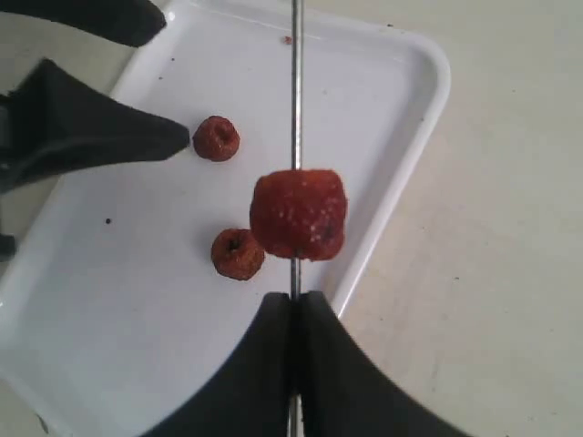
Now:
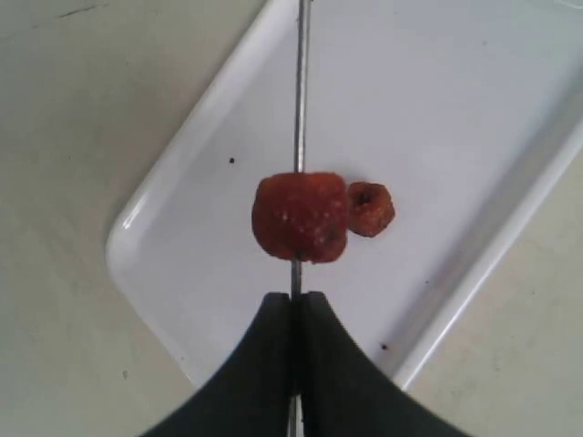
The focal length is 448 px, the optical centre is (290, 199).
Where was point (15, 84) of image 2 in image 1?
out of view
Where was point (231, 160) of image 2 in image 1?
[108, 221]
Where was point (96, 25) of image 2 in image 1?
out of view
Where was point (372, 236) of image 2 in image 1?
[246, 279]
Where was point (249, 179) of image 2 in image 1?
[127, 238]
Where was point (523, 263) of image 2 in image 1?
[377, 285]
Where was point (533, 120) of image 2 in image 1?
[371, 156]
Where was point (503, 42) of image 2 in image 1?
[340, 89]
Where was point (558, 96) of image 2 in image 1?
[389, 134]
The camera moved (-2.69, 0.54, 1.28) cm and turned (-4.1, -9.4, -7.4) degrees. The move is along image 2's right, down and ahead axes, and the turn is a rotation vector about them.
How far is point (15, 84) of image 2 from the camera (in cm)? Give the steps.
Match in image 1: out of view, so can't triangulate
Depth by eye: about 39.4 cm
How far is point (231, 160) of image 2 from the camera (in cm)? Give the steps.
Match in image 1: (108, 221)
Lens distortion: small
With the camera's turn undone = (108, 221) rotated by (4.1, 9.4, 7.4) degrees = (189, 171)
Disparity in x = 189 - 231 = -42 px
Pixels from centre = 189 - 290 = -101 px
Depth = (focal length * move right - pixels from centre * move ahead) / disparity = (448 * (-2.69) - (-101) * 1.28) / (-42) = (-1205.12 - (-129.28)) / (-42) = -1075.84 / (-42) = 25.6 cm
